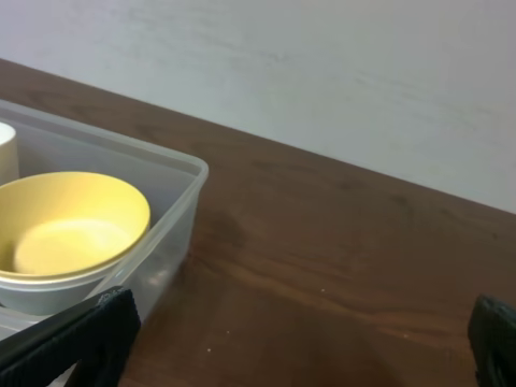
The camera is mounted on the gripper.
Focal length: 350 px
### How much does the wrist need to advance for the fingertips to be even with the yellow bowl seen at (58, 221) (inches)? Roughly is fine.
Approx. 7 in

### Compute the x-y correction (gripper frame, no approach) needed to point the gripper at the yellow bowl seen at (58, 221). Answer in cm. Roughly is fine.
Left 20 cm, down 7 cm

